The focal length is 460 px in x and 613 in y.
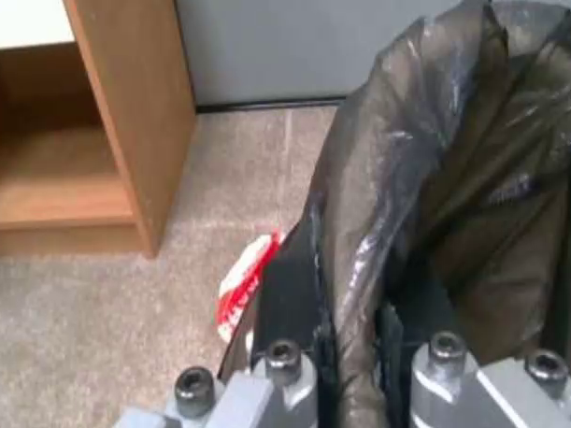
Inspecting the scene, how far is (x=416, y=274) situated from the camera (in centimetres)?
12.2

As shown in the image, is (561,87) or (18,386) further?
(18,386)

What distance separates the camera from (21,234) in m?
0.755

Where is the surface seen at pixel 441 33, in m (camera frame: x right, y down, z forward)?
(0.043, -0.038, 0.127)

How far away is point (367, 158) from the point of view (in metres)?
0.121

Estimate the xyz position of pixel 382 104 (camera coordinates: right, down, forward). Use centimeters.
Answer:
(2.6, -2.2, 12.5)

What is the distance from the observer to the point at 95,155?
81.8 centimetres

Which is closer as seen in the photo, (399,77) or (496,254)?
(399,77)

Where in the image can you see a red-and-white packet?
(244, 295)

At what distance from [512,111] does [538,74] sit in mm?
11

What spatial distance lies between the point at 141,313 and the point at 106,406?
11.6 cm

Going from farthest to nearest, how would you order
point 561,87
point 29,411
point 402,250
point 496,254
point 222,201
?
point 222,201, point 29,411, point 496,254, point 561,87, point 402,250

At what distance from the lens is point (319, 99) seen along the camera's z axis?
95.4 centimetres

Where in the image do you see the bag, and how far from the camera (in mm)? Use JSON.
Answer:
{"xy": [507, 200], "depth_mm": 152}

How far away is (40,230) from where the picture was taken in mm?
748

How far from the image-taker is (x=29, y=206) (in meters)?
0.752

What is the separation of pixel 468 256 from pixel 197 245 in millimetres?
632

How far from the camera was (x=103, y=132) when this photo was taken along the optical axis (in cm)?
86.1

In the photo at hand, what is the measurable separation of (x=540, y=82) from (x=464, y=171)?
30 mm
